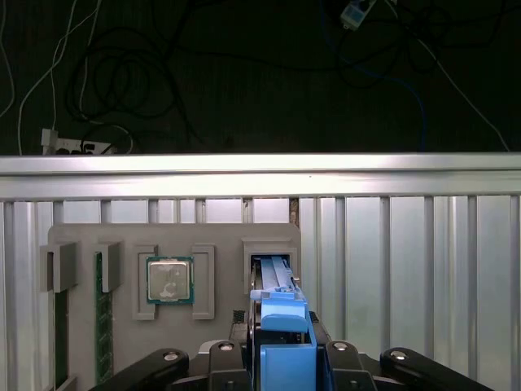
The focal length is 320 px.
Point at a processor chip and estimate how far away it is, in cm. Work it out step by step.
Pixel: (168, 274)
Endpoints: (169, 257), (169, 303)
Span in pixels = 303 - 257 = 46 px
Physical span ≈ 3.6 cm
Distance = focal length * physical span / span in pixels = 320 * 3.6 / 46 = 25.0 cm
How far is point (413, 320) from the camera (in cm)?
28.2
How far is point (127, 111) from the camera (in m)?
1.079
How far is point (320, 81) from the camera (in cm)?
109.6
